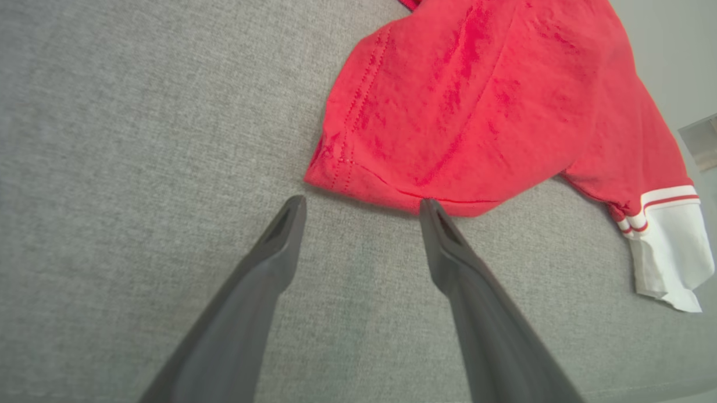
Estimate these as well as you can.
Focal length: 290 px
Comparing pixel 244,206 and pixel 460,309, the smaller distance from the camera belongs to pixel 460,309.
Comparing pixel 236,99 and pixel 419,142, the smaller distance from the camera belongs to pixel 236,99.
Comparing pixel 321,152 and pixel 230,294, the smaller distance from the camera belongs to pixel 230,294.
In the real scene, pixel 236,99 and pixel 128,51 are separated by 4.4 cm, point to point.
As far as I can tell, pixel 128,51 is 10.5 cm from the camera.
